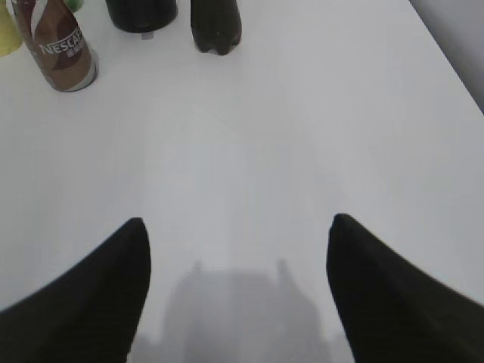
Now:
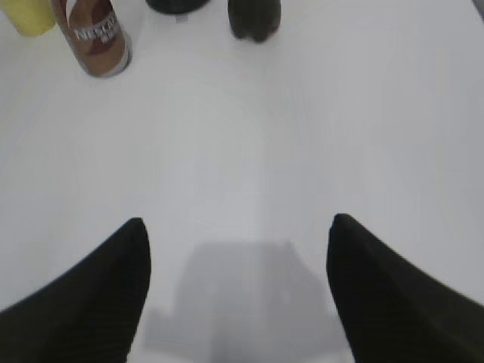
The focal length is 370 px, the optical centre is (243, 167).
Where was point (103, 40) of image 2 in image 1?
[69, 54]
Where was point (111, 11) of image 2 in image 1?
[76, 27]
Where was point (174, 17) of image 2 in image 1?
[139, 36]
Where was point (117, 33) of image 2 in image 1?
[83, 48]
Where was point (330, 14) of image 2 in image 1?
[288, 28]
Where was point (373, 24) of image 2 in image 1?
[327, 36]
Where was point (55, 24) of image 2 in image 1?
[22, 43]
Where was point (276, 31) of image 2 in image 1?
[238, 43]
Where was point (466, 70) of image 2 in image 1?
[414, 73]
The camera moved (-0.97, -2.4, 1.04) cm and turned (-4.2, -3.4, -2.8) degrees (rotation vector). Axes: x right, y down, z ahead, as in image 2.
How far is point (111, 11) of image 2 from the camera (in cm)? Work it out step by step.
Match in image 1: (76, 27)
Lens distortion: small
With the camera's turn undone = (76, 27) rotated by (4.2, 3.4, 2.8) degrees = (105, -9)
Parallax in y = -9 - 11 = -20 px
Pixels from centre = -9 - 167 = -176 px
Depth = (focal length * move down - pixels from centre * move ahead) / parallax = (370 * (-2.4) - (-176) * 1.04) / (-20) = (-888 - (-183.04)) / (-20) = -704.96 / (-20) = 35.2 cm
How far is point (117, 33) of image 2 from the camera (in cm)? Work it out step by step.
Match in image 1: (83, 48)
Lens distortion: small
With the camera's turn undone = (83, 48) rotated by (4.2, 3.4, 2.8) degrees = (111, 13)
Parallax in y = 13 - 33 = -20 px
Pixels from centre = 13 - 167 = -154 px
Depth = (focal length * move down - pixels from centre * move ahead) / parallax = (370 * (-2.4) - (-154) * 1.04) / (-20) = (-888 - (-160.16)) / (-20) = -727.84 / (-20) = 36.4 cm
